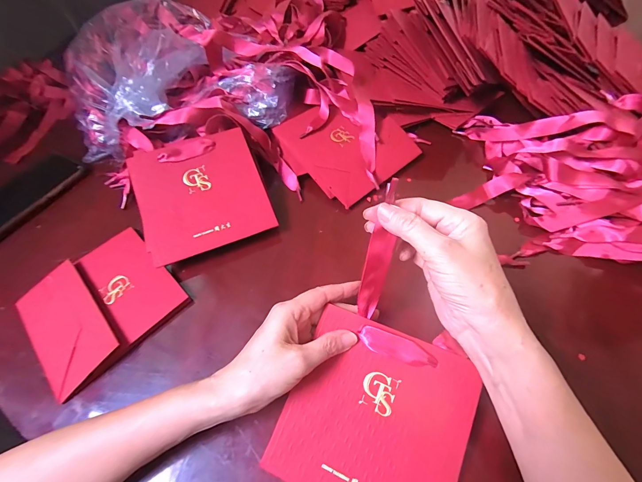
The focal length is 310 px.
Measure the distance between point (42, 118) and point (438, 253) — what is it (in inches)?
28.11

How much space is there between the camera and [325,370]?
0.265 meters

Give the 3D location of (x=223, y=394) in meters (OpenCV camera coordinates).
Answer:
(-0.071, 0.112, 0.225)

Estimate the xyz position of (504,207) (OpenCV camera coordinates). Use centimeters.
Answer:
(23.9, -4.3, 40.2)

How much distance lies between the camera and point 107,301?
0.331m

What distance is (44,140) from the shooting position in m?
0.496

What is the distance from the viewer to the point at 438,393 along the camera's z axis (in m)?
0.246

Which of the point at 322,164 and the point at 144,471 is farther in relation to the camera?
the point at 322,164

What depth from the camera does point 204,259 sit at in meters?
0.354

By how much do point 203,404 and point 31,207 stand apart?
0.383 metres

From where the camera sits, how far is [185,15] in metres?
0.513

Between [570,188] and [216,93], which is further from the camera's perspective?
[216,93]

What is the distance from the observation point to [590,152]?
35.1cm

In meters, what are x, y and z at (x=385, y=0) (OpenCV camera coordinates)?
(0.097, -0.359, 0.460)

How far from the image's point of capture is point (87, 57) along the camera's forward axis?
17.94 inches

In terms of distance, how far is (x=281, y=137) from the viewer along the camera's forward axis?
0.438 meters

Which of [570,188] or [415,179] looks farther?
[415,179]

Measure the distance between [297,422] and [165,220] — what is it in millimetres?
253

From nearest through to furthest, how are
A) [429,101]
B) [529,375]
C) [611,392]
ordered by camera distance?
[529,375], [611,392], [429,101]

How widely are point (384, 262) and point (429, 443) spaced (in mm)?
143

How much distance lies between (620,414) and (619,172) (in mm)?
251

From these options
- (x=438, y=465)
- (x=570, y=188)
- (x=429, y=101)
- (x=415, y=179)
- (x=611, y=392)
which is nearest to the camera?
(x=438, y=465)

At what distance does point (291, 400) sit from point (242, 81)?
1.262 ft
